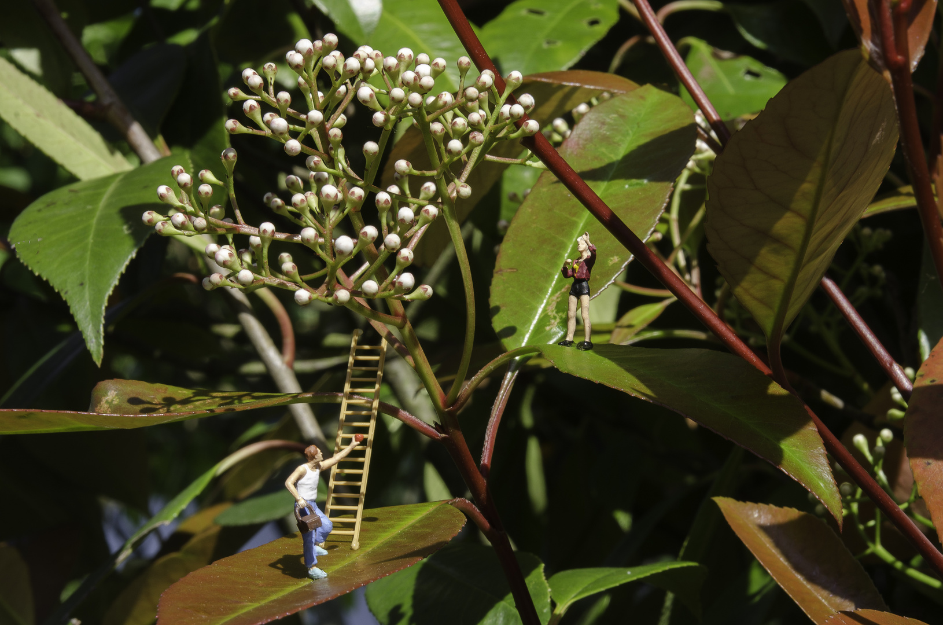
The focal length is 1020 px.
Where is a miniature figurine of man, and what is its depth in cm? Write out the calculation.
Pixel: (309, 494)
Edges: (309, 575), (319, 449)
Apparent size = sqrt((319 - 309)**2 + (575 - 449)**2) = 126 px
Actual size ~ 1.9 cm
Depth = focal length * actual size / apparent size = 1020 * 1.9 / 126 = 15.4 cm
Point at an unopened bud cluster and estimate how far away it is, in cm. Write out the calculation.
Pixel: (336, 175)
Edges: (206, 249), (519, 73)
Apparent size = sqrt((519 - 206)**2 + (249 - 73)**2) = 359 px
Actual size ~ 5.3 cm
Depth = focal length * actual size / apparent size = 1020 * 5.3 / 359 = 15.1 cm
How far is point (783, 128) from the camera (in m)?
0.138
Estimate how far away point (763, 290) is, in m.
0.151
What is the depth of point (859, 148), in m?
0.135
